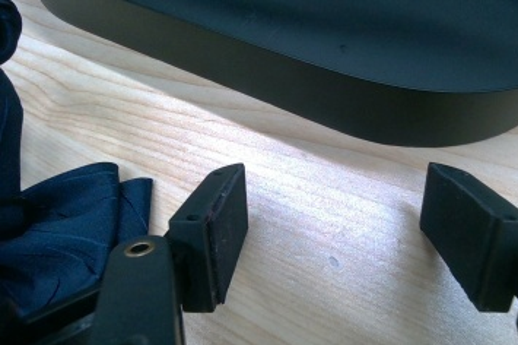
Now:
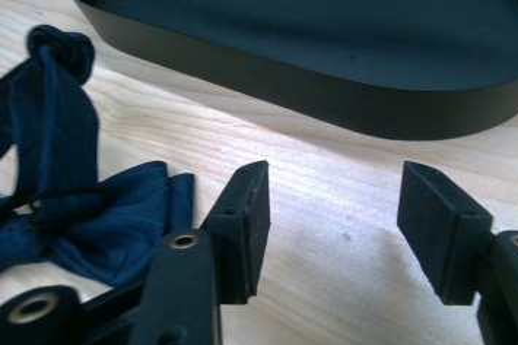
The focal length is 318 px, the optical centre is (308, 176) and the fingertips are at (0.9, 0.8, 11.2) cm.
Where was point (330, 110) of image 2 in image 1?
[318, 107]
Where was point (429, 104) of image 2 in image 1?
[436, 107]
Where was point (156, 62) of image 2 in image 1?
[113, 39]
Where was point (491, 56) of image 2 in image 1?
[496, 53]
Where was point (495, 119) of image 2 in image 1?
[503, 125]
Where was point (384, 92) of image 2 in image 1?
[384, 91]
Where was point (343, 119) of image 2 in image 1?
[333, 118]
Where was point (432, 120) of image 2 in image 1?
[436, 125]
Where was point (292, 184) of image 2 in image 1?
[270, 195]
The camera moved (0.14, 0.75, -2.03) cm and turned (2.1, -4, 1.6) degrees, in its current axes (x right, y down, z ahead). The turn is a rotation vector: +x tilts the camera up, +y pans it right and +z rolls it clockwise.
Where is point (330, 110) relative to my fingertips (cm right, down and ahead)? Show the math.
Same point in image 1: (318, 107)
Lens distortion: small
Without the rotation = (318, 107) rotated by (-2.1, 4, -1.6) degrees = (338, 118)
Shift in x = 338 − 330 = 8 px, too small to triangulate
Estimated depth ≈ 13.9 cm
Right of the camera = (x − centre x) × depth / focal length = (330 − 308) × 13.9 / 318 = 1.0 cm
Down from the camera = (y − centre y) × depth / focal length = (110 − 176) × 13.9 / 318 = -2.9 cm
From the fingertips = (right, down, depth) − fingertips = (1.0, -2.9, 13.9) − (0.9, 0.8, 11.2) = (0.1, -3.7, 2.7) cm
If I closed now, would that point be between the fingertips? no
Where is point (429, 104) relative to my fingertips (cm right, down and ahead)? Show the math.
Same point in image 1: (436, 107)
Lens distortion: small
Without the rotation = (436, 107) rotated by (-2.1, 4, -1.6) degrees = (460, 113)
Shift in x = 460 − 429 = 31 px
Pixels from centre = 460 − 308 = 152 px
Depth = (focal length × move right − pixels from centre × move ahead) / shift = (318 × 0.14 − 152 × (-2.03)) / 31 = (44.52 − (-308.56)) / 31 = 353.08 / 31 = 11.4 cm
Right of the camera = (x − centre x) × depth / focal length = (429 − 308) × 11.4 / 318 = 4.3 cm
Down from the camera = (y − centre y) × depth / focal length = (104 − 176) × 11.4 / 318 = -2.6 cm
From the fingertips = (right, down, depth) − fingertips = (4.3, -2.6, 11.4) − (0.9, 0.8, 11.2) = (3.4, -3.4, 0.2) cm
If I closed now, would that point be between the fingertips? no
